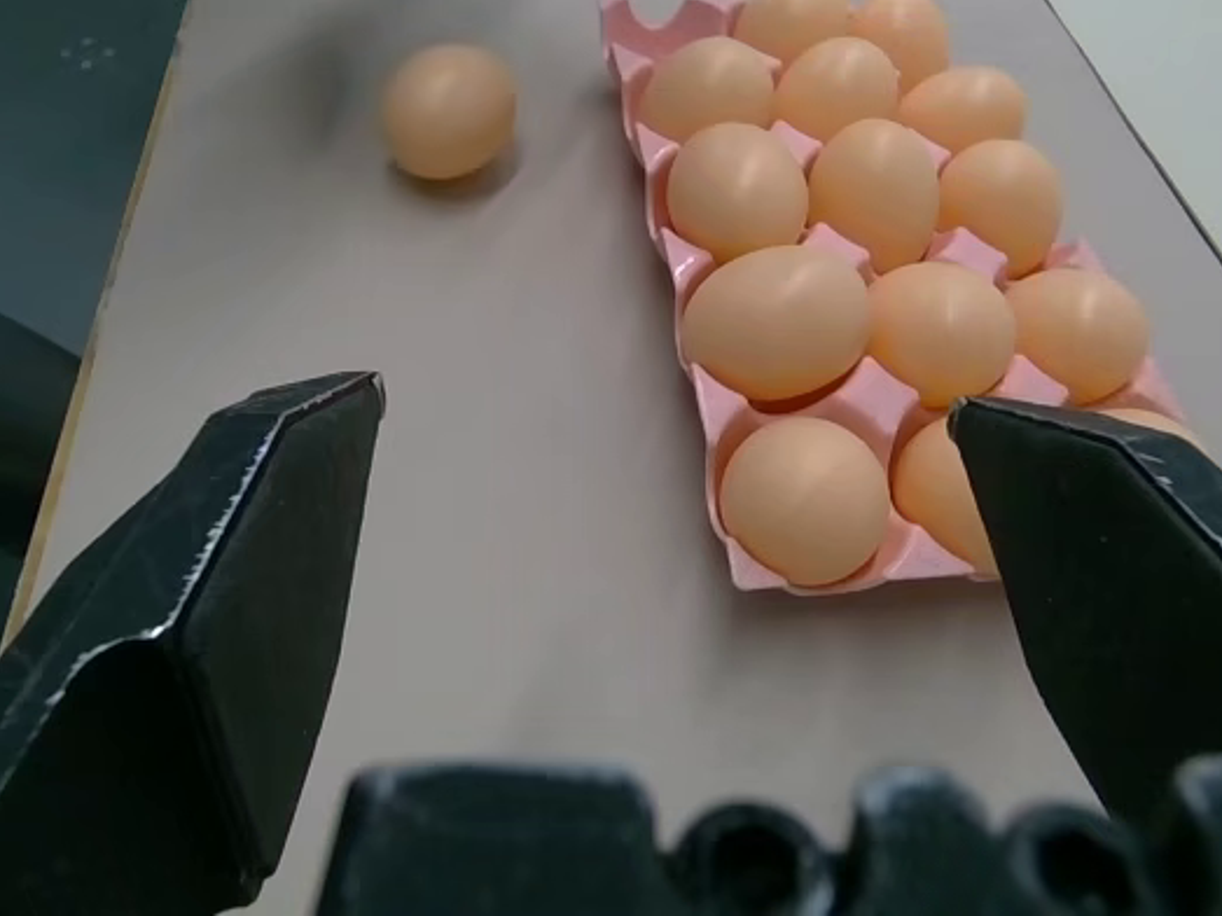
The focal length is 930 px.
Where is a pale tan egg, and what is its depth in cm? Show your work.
Position in the image: (804, 501)
Opposite edges: (747, 439), (868, 559)
Apparent size = √((868 - 747)² + (559 - 439)²) = 170 px
Actual size ≈ 3.9 cm
Depth = focal length · actual size / apparent size = 930 · 3.9 / 170 = 21.3 cm
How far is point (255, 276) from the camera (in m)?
0.266
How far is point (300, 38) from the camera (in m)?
0.336
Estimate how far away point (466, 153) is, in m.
0.285
